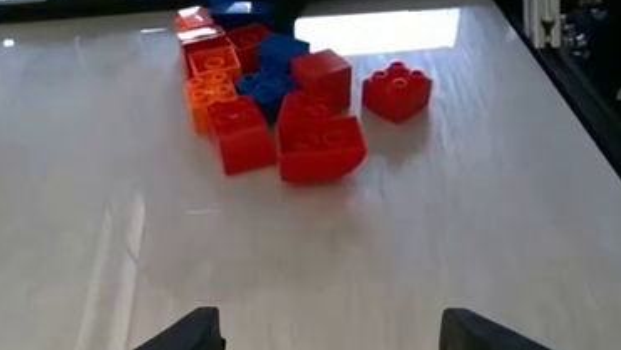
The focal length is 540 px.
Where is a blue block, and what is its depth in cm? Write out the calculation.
Position in the image: (282, 49)
Opposite edges: (258, 51), (298, 55)
Size in pixels = √((298 − 258)² + (55 − 51)²) = 40 px
Physical size ≈ 2.7 cm
Depth = focal length × physical size / size in pixels = 540 × 2.7 / 40 = 36.5 cm
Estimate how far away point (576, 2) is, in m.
0.483
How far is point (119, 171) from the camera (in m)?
0.332
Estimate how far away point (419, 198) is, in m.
0.299
